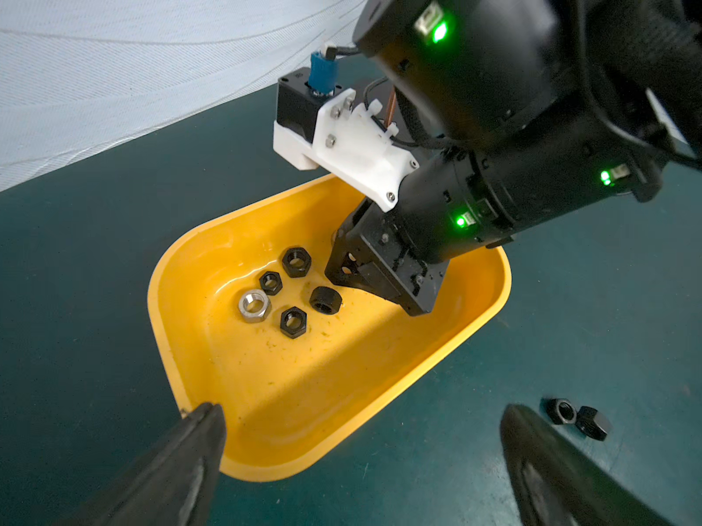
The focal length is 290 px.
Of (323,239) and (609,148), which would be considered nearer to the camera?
(609,148)

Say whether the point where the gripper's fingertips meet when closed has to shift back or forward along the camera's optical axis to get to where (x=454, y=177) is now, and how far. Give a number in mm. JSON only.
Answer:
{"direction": "forward", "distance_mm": 52}

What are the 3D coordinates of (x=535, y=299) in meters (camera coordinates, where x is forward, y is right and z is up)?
(0.294, 0.188, -0.034)

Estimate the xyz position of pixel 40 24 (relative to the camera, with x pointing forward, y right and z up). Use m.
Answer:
(0.249, -0.257, 0.185)

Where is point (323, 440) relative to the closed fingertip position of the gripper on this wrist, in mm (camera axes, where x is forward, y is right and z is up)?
(64, -19, -41)

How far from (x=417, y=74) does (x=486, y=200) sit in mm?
66

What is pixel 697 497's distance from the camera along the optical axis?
0.728 feet

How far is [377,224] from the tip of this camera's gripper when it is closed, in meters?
0.110

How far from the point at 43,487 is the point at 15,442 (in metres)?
0.035

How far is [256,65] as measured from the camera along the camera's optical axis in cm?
39.2

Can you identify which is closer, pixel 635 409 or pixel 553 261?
pixel 635 409

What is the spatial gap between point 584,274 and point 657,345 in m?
0.087

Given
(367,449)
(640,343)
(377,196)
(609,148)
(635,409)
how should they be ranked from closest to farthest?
(609,148)
(377,196)
(367,449)
(635,409)
(640,343)

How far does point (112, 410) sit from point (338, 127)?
235 mm

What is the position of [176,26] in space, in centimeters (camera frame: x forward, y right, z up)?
(31.2, -18.3, 23.3)

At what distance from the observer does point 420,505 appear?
204 mm

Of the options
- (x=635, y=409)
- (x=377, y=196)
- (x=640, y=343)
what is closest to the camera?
(x=377, y=196)

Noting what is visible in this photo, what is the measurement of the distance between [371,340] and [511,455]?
167 mm

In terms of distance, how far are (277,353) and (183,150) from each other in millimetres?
248

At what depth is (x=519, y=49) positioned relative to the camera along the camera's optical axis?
0.308 ft

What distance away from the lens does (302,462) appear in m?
0.154

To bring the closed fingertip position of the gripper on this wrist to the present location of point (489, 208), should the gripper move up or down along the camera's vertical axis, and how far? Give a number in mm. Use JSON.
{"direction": "up", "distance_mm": 73}

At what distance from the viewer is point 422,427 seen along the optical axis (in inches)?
8.96

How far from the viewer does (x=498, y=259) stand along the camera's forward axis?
23.3 cm

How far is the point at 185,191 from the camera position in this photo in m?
0.311

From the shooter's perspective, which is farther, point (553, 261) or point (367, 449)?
point (553, 261)

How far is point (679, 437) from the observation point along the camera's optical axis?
0.242m
